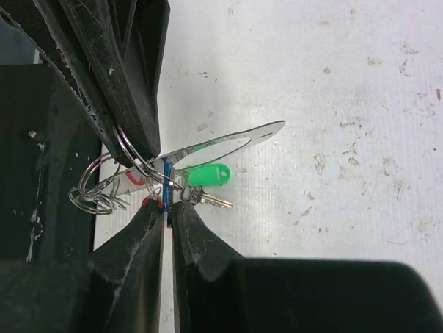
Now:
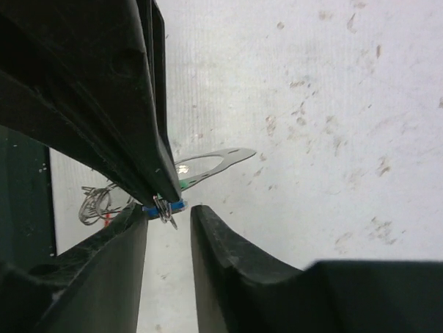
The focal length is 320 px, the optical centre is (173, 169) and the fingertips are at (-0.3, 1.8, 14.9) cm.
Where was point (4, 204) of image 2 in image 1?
[51, 222]
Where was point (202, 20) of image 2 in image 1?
[250, 66]
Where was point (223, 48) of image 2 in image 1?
[269, 90]
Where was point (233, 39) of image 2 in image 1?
[279, 82]
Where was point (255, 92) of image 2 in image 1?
[302, 131]
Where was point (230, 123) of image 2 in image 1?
[276, 159]
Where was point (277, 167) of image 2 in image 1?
[328, 208]
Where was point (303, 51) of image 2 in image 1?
[352, 94]
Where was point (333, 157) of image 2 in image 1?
[394, 202]
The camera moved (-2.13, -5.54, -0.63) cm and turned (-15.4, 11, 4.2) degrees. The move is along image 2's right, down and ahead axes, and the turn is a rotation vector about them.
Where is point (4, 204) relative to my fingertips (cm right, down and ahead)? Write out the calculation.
In image 1: (51, 222)
Lens distortion: small
Corrected for the turn = (51, 222) rotated by (15.4, -11, -4.2) degrees = (-22, 148)
Shift in y = 148 − 204 = -56 px
Pixels from centre = 148 − 169 = -21 px
Depth = (focal length × move down − pixels from centre × move ahead) ÷ shift = (320 × (-5.54) − (-21) × (-0.63)) ÷ (-56) = (-1772.8 − 13.23) ÷ (-56) = -1786.03 ÷ (-56) = 31.9 cm
Right of the camera ≈ -17.1 cm
Down from the camera ≈ 3.6 cm
Offset = (right, down, depth) − fingertips = (-17.1, 3.6, 31.9) − (-0.3, 1.8, 14.9) = (-16.8, 1.8, 17.0) cm
Is that point where the fingertips would close? no
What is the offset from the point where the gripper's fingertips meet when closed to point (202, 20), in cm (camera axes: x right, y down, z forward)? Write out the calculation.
In image 1: (250, 66)
Lens distortion: small
Corrected for the turn = (250, 66) rotated by (15.4, -11, -4.2) degrees = (181, -40)
Shift in y = -40 − 20 = -60 px
Pixels from centre = -40 − 169 = -209 px
Depth = (focal length × move down − pixels from centre × move ahead) ÷ shift = (320 × (-5.54) − (-209) × (-0.63)) ÷ (-60) = (-1772.8 − 131.67) ÷ (-60) = -1904.47 ÷ (-60) = 31.7 cm
Right of the camera = (x − centre x) × depth ÷ focal length = (202 − 173) × 31.7 ÷ 320 = 2.9 cm
Down from the camera = (y − centre y) × depth ÷ focal length = (20 − 169) × 31.7 ÷ 320 = -14.8 cm
Offset = (right, down, depth) − fingertips = (2.9, -14.8, 31.7) − (-0.3, 1.8, 14.9) = (3.2, -16.6, 16.8) cm
Is that point where the fingertips would close? no
